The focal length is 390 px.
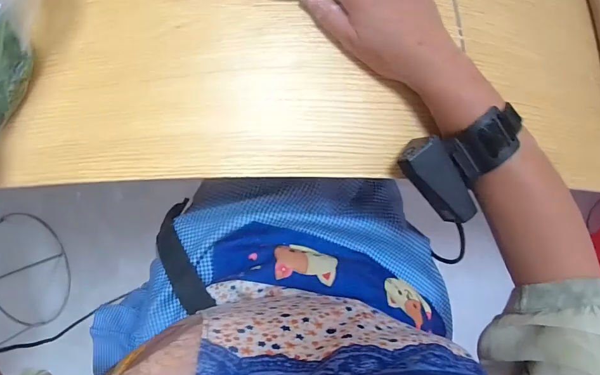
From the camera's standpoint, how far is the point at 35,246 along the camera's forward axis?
93.3 cm

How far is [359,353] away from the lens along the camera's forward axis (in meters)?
0.212

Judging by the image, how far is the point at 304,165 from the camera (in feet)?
1.001

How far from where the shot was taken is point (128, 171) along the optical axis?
29.6 centimetres

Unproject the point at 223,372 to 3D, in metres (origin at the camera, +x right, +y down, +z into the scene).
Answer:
(-0.039, 0.100, 0.191)

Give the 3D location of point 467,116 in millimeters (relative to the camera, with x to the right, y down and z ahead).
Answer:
(120, -52, 258)

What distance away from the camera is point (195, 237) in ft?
1.277

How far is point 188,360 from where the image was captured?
19.0 centimetres

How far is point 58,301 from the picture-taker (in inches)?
36.09

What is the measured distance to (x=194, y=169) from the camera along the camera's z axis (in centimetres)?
30.1

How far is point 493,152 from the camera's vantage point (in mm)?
257

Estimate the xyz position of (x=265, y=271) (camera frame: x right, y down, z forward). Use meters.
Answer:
(-0.032, 0.078, 0.361)
